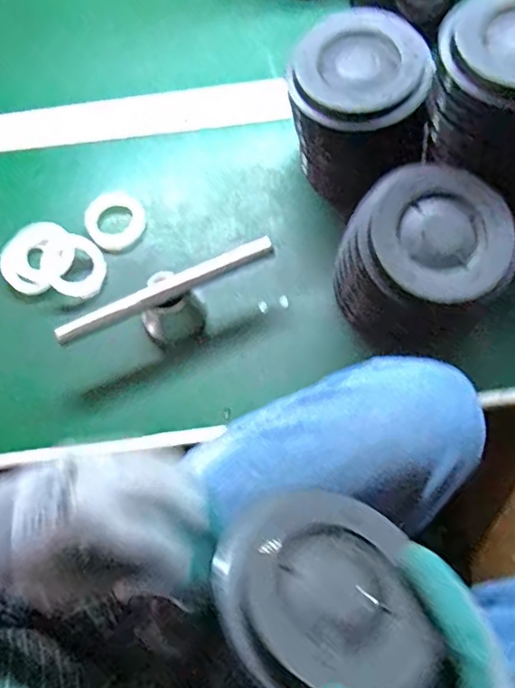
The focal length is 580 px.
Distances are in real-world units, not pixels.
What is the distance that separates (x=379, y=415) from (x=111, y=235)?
334 mm

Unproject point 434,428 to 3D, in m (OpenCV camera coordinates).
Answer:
(0.120, 0.058, 0.394)

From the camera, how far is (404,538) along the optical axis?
1.100 ft

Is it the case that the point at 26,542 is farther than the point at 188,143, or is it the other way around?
the point at 188,143

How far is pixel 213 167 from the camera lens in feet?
1.967

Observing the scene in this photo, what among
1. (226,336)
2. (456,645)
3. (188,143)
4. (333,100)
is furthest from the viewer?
(188,143)

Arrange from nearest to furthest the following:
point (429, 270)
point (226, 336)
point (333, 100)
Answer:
point (429, 270) < point (333, 100) < point (226, 336)

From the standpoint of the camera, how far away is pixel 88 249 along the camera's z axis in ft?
1.878

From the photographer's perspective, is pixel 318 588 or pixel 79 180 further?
pixel 79 180

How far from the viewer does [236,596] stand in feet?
0.982

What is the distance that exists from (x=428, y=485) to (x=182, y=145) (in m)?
0.431

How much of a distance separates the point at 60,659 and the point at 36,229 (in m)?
0.376

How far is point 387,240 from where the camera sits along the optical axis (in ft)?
1.471

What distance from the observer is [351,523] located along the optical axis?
1.103 feet

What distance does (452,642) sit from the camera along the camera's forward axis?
29.9cm

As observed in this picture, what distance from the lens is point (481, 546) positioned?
0.606m

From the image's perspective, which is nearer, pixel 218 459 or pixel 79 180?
pixel 218 459

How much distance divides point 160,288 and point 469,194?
263mm

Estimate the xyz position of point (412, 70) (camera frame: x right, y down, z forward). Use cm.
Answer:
(13.0, -23.0, 48.3)

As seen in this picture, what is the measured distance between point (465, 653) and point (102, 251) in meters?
0.452

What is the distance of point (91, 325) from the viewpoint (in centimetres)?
49.6

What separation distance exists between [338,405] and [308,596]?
14.2 cm

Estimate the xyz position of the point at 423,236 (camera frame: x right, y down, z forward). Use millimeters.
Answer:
(129, -84, 449)
